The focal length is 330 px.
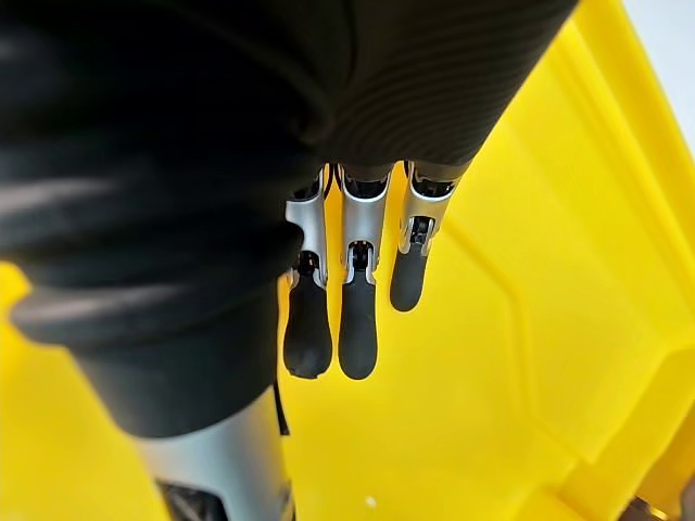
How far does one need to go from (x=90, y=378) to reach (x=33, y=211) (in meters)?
0.034

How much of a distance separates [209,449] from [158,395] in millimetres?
16

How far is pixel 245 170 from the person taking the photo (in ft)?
0.180

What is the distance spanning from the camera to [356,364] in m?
0.140

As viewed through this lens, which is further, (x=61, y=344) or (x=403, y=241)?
(x=403, y=241)

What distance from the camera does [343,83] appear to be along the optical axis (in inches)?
2.43

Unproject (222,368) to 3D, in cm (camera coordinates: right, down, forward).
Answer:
(-2.3, 1.9, 6.4)

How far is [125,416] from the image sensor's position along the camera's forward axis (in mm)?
65

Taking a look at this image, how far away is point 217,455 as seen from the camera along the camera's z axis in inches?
2.71

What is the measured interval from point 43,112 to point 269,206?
0.033 meters

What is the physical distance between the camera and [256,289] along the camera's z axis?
63 millimetres

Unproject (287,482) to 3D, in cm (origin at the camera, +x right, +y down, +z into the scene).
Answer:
(-1.3, 5.4, 8.5)

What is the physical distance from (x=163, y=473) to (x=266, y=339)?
3.6 cm

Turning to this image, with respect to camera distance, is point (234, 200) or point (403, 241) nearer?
point (234, 200)

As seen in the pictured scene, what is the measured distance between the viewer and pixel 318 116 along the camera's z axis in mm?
64

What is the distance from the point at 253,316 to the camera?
65 mm

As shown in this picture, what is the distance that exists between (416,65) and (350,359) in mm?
110

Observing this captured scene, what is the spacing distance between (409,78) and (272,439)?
0.272 feet

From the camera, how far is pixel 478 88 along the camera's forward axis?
0.064m

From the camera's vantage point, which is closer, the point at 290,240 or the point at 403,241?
the point at 290,240

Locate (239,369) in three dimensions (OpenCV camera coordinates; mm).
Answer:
(-20, 19, 66)
